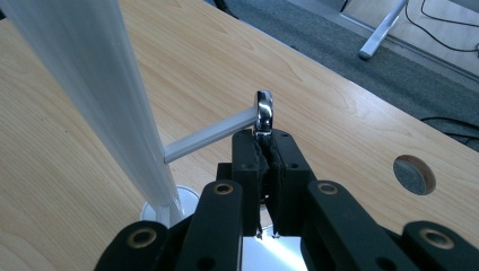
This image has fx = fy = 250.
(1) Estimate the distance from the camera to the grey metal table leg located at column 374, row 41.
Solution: 1414 millimeters
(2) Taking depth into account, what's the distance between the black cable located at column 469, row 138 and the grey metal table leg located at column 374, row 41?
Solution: 693 millimeters
